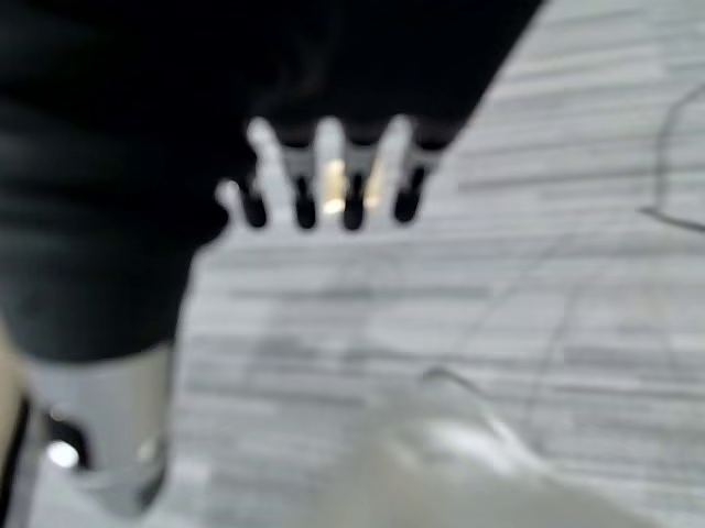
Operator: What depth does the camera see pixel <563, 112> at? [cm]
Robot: 62.8
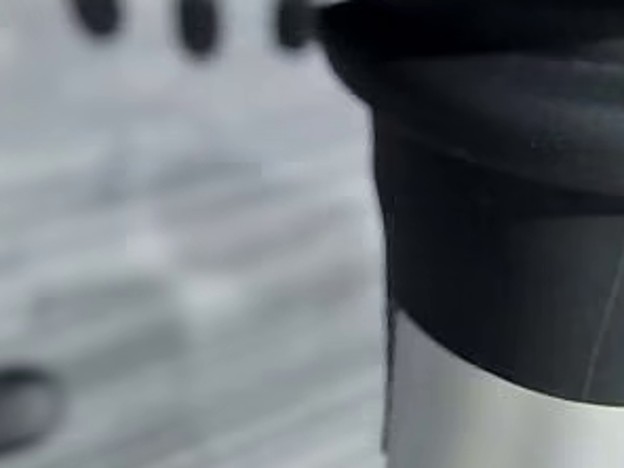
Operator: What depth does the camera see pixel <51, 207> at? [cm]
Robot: 57.1
